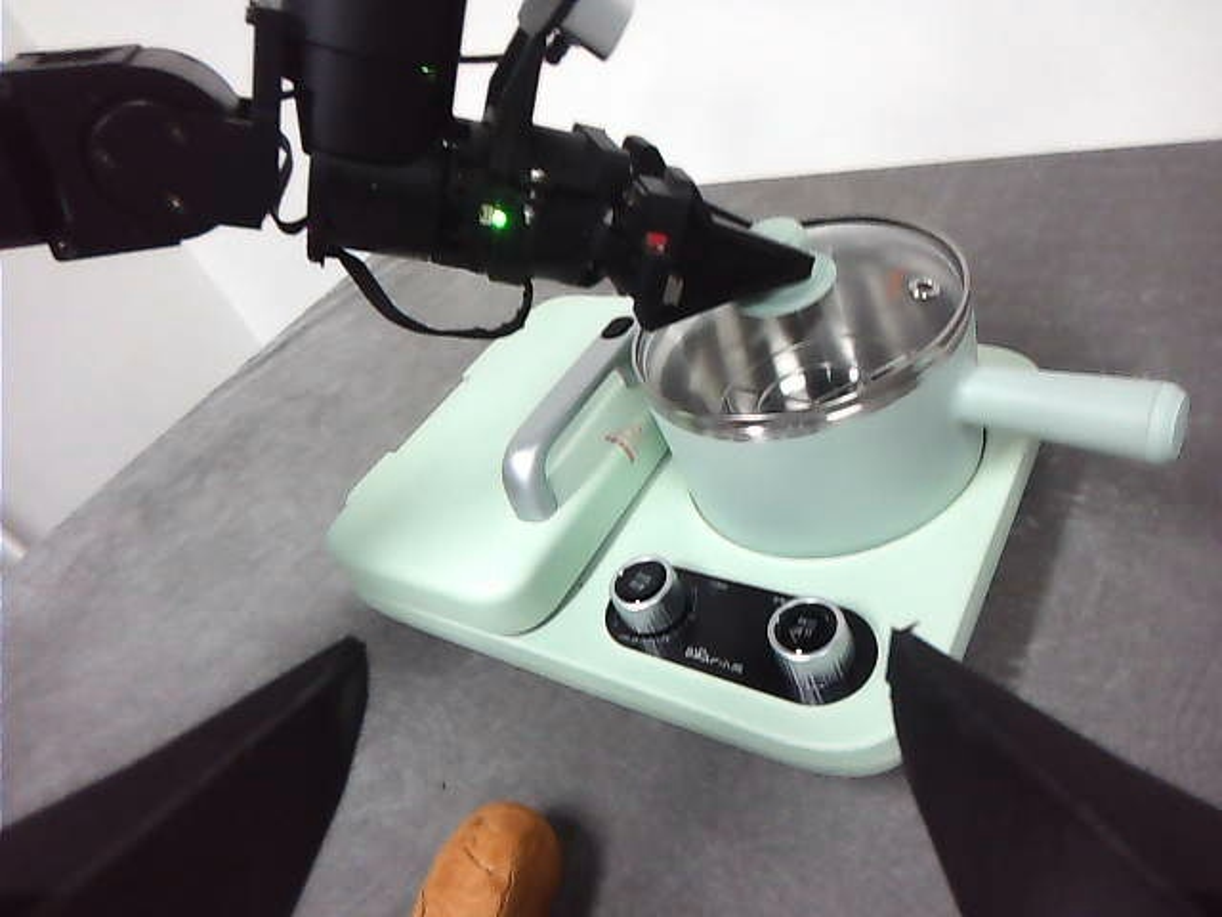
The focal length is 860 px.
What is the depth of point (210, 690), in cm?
57.0
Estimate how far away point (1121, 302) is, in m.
0.542
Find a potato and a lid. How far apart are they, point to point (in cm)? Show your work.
Potato: at (487, 862), depth ~ 36.4 cm
Lid: at (842, 287), depth ~ 39.3 cm
Offset in the image plane ~ 29.3 cm
Depth offset = 39.3 - 36.4 = 2.9 cm
Straight-line distance = sqrt(offset in the image plane**2 + depth offset**2) = sqrt(29.3**2 + 2.9**2) = 29.4 cm
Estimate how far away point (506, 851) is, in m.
0.367
